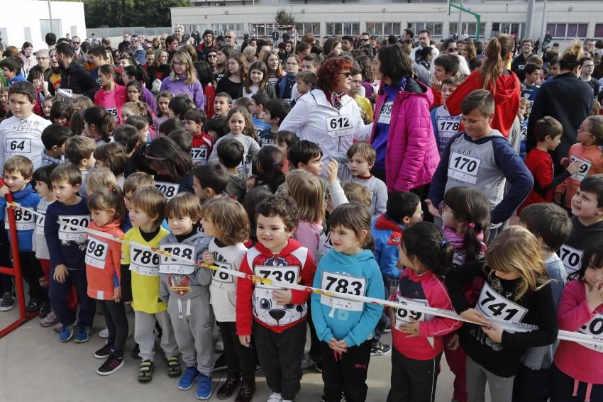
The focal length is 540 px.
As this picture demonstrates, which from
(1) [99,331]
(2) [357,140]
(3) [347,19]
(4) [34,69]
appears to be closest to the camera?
(1) [99,331]

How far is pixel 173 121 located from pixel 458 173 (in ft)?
9.78

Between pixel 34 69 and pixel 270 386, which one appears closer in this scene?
pixel 270 386

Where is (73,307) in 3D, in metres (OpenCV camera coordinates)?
(-2.00, 0.93, 4.60)

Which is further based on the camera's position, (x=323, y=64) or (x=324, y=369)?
(x=323, y=64)

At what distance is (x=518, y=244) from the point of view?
2.74 m

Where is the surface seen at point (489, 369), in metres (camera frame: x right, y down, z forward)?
(1.03, 0.93, 3.02)

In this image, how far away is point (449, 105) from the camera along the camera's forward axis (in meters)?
5.18

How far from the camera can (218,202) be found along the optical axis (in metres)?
3.41

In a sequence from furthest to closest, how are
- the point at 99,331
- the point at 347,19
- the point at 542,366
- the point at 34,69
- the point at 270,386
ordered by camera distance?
the point at 347,19 > the point at 34,69 > the point at 99,331 > the point at 270,386 > the point at 542,366

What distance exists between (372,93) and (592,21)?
55370 mm

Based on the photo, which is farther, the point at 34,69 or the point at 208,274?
the point at 34,69

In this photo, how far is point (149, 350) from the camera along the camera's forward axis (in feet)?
13.0

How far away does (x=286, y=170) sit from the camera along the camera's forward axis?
443cm

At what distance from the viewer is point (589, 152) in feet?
15.6

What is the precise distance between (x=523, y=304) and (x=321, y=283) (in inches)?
43.5

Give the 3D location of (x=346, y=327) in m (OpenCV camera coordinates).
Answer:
(0.27, 0.76, 3.22)

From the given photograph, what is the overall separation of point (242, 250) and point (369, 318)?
0.93m

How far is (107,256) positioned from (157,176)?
0.78 m

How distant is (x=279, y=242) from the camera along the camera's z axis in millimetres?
3268

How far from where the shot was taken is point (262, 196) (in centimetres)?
375

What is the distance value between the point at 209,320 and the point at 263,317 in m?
0.62

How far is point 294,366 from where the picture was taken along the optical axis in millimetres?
3482
